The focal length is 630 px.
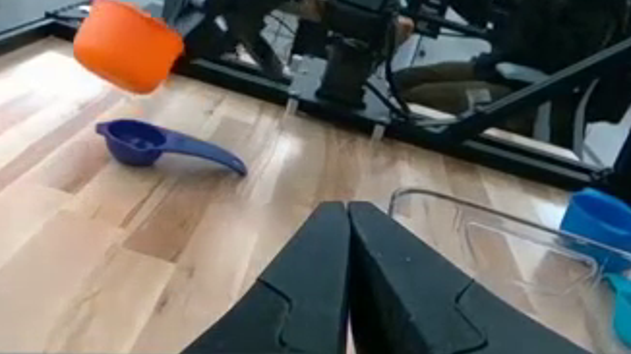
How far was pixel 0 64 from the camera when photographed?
634 millimetres

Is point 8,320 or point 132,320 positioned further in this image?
point 132,320

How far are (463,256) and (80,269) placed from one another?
315 millimetres

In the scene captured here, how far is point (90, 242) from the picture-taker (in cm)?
41.1

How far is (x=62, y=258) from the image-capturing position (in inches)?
15.28

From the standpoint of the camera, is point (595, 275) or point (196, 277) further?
point (595, 275)

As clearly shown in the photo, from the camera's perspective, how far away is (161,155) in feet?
1.828

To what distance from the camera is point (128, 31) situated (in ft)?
1.598

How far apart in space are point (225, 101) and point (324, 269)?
664 millimetres

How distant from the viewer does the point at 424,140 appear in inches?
30.33

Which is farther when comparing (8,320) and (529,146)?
(529,146)

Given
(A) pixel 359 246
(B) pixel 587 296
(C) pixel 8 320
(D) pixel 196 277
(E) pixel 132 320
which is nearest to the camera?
(A) pixel 359 246

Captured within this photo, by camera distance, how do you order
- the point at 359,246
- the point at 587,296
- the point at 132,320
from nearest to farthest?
the point at 359,246 < the point at 132,320 < the point at 587,296

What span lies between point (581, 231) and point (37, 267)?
48.3 cm

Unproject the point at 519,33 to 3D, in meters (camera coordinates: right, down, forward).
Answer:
(0.662, -0.467, 2.026)

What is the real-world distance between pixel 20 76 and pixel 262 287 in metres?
0.627

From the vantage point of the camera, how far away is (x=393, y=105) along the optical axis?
0.782 meters

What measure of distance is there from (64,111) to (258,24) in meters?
0.201

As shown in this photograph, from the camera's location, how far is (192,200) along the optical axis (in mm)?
499

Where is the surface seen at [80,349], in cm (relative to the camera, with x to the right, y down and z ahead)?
(-12.3, 8.9, 33.0)

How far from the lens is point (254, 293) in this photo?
0.072m

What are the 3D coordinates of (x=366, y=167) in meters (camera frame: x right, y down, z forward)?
(0.053, -0.011, 0.669)
